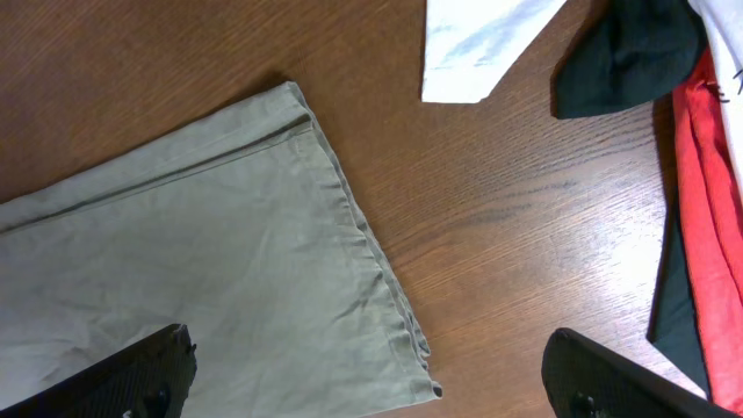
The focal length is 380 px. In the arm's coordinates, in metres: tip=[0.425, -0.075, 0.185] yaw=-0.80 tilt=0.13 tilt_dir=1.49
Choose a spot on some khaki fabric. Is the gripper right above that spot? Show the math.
Khaki fabric: at (207, 236)
Spot straight below the gripper: (392, 170)
Error right in the image ~ -0.154 m
Error up in the image ~ -0.062 m
Image right, in the arm's axes = (cos(yaw), sin(yaw)) = (cos(-0.80), sin(-0.80)) = (0.697, -0.717)
Image up, in the arm's axes = (-sin(yaw), cos(yaw)) = (0.717, 0.697)
Move = error right * image right + error up * image up = -0.154 * (0.697, -0.717) + (-0.062) * (0.717, 0.697) = (-0.152, 0.067) m
Target = tip + move = (0.425, -0.075) + (-0.152, 0.067) = (0.273, -0.008) m
Distance to move = sqrt((-0.152)**2 + 0.067**2) = 0.166 m
Lined up (within 0.02 m)? 0.166 >= 0.02, so no
